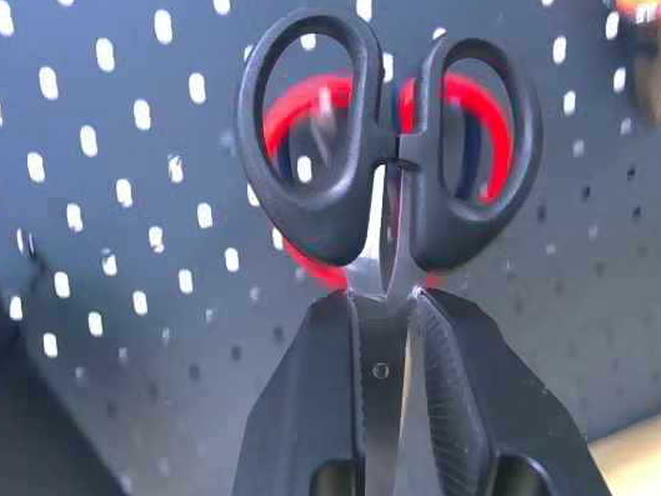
I need to know: is point (541, 13) nearer the camera than the black-handled scissors at (385, 145) is?
nope
Depth to point (130, 89), please. Give it in millimeters.
177 millimeters
Where along the depth axis is point (245, 300), counting from the camera in millimeters?
212 millimeters
how far away is point (245, 300) from the black-handled scissors at (385, 145)
Give it in millimeters.
134 millimeters
Which is the more faraway one, point (94, 158) or point (422, 114)?
point (94, 158)
